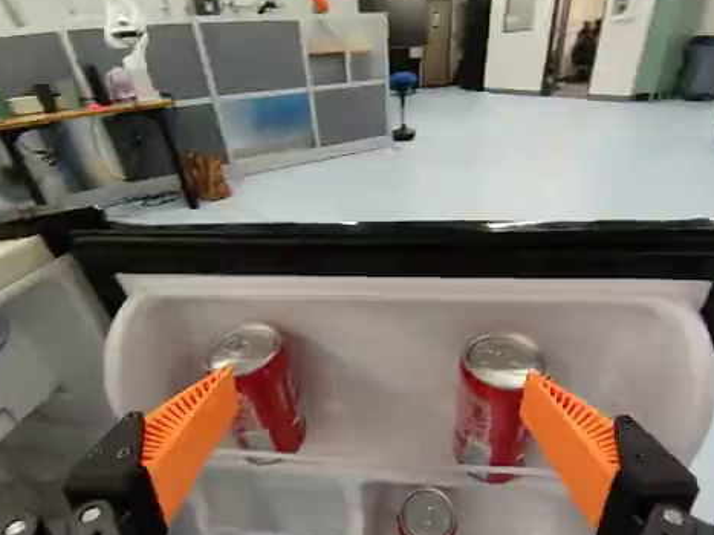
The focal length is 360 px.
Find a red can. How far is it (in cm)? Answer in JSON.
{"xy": [269, 424], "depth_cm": 26.5}
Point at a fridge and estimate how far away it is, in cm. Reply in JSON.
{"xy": [66, 321], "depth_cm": 29.6}
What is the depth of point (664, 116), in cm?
446.4
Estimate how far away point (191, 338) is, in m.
0.288
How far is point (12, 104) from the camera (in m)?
2.000
